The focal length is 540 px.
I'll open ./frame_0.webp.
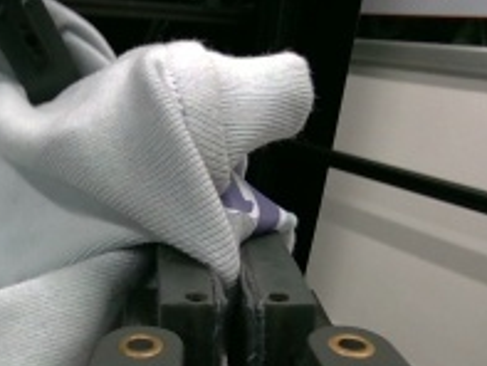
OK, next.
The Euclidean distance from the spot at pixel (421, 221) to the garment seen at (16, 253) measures 1.61 m.
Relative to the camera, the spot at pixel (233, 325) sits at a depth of 0.09 m.
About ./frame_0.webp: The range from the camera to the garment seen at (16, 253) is 0.10 m.
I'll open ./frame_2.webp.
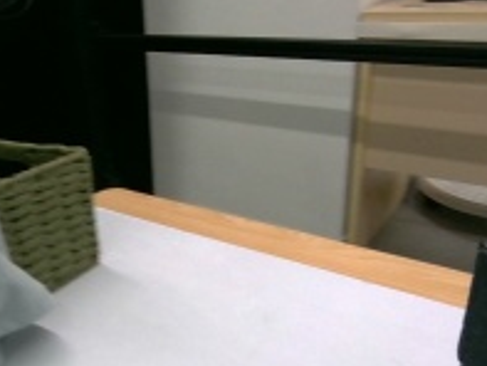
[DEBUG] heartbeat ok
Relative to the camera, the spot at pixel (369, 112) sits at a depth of 1.58 m.
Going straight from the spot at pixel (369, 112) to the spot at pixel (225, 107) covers 0.45 m.
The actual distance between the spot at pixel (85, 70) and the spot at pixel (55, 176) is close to 1.21 m.
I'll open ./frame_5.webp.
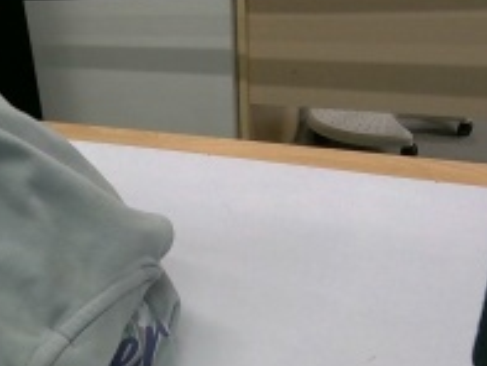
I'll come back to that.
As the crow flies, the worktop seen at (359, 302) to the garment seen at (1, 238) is 0.20 m.
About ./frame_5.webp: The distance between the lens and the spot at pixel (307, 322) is 0.30 m.
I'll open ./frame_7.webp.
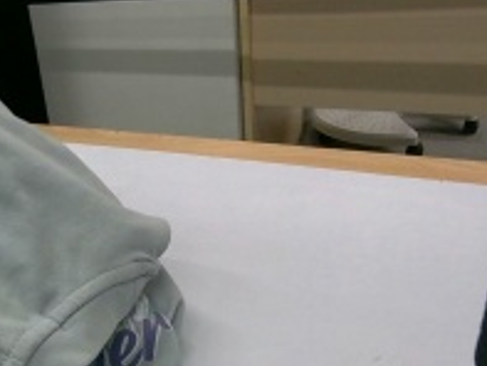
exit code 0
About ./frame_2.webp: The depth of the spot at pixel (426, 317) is 0.44 m.
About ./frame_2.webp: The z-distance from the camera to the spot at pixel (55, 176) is 0.45 m.
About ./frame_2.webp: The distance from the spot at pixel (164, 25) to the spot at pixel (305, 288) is 1.47 m.
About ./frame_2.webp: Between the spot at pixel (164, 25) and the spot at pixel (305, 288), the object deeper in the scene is the spot at pixel (164, 25).
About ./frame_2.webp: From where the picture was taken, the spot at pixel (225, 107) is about 1.78 m away.
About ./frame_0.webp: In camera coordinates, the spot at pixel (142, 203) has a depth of 0.09 m.
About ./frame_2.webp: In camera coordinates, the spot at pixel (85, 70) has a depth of 1.58 m.
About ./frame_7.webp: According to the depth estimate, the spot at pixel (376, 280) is 0.33 m from the camera.
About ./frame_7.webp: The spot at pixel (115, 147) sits 0.59 m from the camera.
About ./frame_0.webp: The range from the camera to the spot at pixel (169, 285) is 0.08 m.
